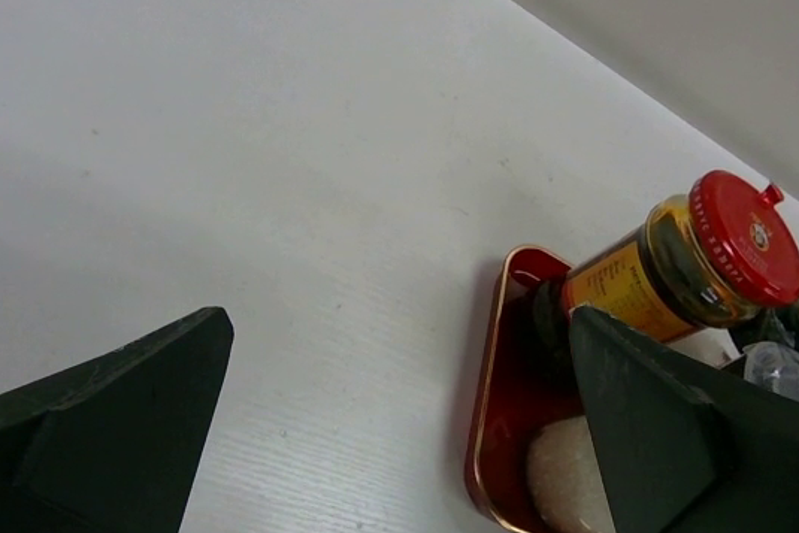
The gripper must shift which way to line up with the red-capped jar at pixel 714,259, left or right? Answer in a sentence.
Measured against the claw, the red-capped jar at pixel 714,259 lies right.
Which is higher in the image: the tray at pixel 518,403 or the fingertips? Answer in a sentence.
The fingertips are higher in the image.
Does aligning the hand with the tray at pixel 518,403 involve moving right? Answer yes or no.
yes
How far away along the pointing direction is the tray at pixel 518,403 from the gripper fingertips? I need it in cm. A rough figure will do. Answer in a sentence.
Measured along the approach axis, the fingertips are short of the tray at pixel 518,403 by 6 cm.
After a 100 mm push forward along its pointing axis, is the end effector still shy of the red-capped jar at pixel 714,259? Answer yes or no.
no
